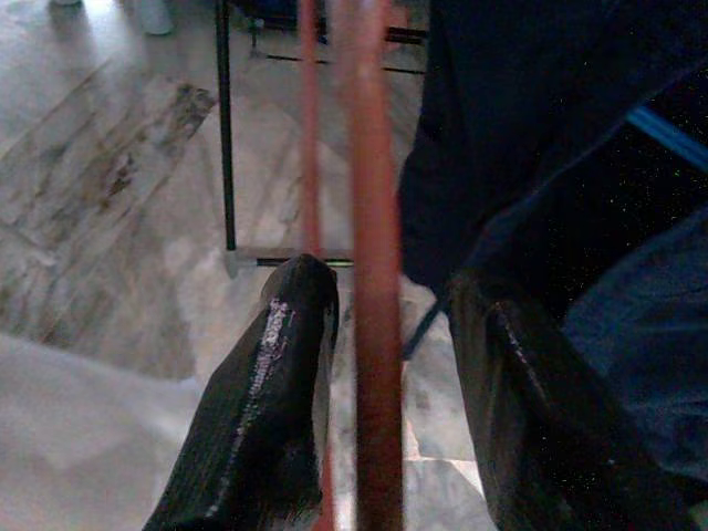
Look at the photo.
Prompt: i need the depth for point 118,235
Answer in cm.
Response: 81.7 cm.

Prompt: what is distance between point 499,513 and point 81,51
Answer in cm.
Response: 127.0 cm.

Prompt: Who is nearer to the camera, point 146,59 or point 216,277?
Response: Point 216,277.

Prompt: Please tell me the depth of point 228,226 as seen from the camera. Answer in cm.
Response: 75.0 cm.

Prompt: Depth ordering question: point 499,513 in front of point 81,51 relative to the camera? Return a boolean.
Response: True

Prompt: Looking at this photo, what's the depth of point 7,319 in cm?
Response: 70.5 cm.

